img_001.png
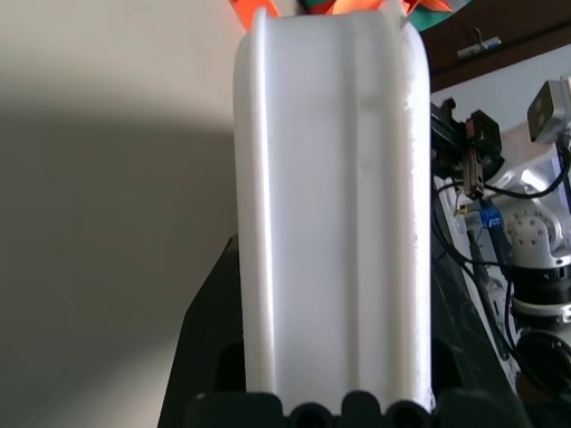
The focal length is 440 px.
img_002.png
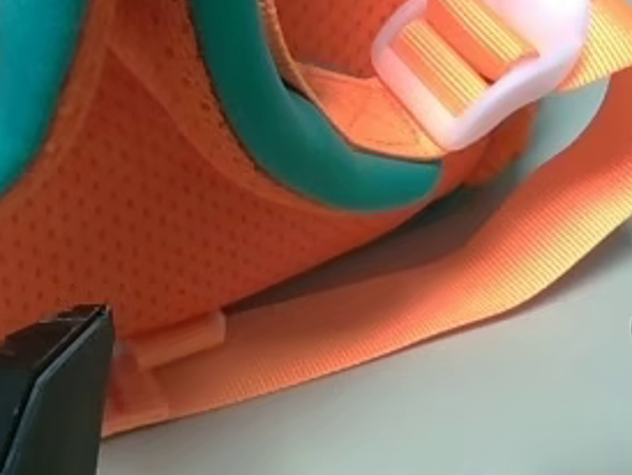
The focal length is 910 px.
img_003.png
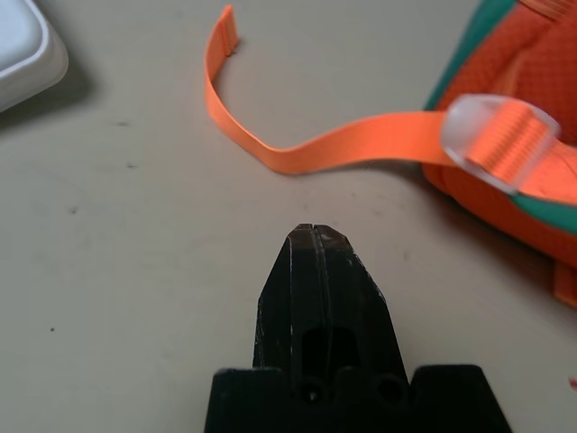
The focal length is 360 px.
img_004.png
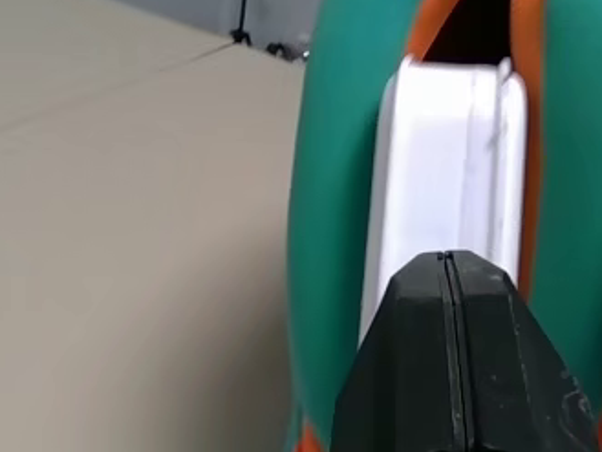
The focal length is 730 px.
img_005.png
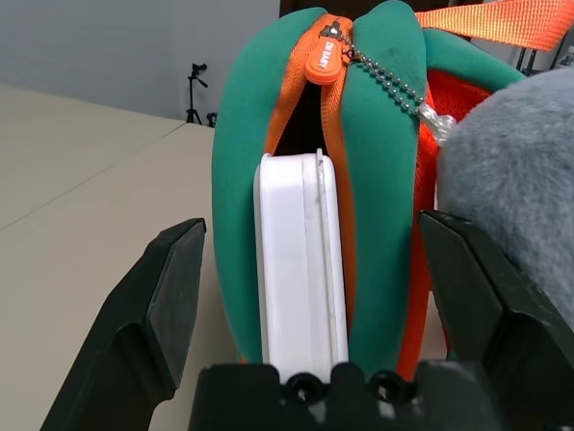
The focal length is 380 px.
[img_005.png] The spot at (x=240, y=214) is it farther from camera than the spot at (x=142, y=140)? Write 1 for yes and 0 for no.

0

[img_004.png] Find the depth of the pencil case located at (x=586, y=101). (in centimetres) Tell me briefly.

Close to 13.5 centimetres.

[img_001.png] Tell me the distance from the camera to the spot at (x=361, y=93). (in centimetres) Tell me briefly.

Estimated at 7.1 centimetres.

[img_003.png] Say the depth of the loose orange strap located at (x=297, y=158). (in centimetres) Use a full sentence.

The loose orange strap located at (x=297, y=158) sits about 20.6 centimetres away.

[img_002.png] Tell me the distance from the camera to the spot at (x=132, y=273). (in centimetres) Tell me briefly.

Looks like 18.6 centimetres.

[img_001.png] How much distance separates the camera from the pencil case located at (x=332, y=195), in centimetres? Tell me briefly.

Somewhere near 7.2 centimetres.

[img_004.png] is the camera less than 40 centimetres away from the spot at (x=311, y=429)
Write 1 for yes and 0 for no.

1

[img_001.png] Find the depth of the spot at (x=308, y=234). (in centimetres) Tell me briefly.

The depth is 7.3 centimetres.

